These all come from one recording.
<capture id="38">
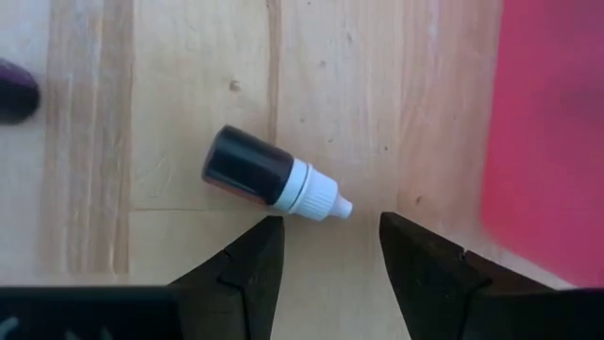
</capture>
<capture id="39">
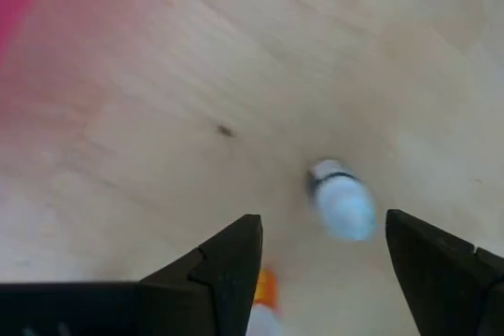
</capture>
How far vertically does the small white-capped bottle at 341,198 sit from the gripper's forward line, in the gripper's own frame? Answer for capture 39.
0.4 centimetres up
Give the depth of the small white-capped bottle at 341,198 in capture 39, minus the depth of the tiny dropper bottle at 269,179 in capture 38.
4.5 centimetres
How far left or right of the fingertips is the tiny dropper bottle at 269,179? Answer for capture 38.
1.9 centimetres left
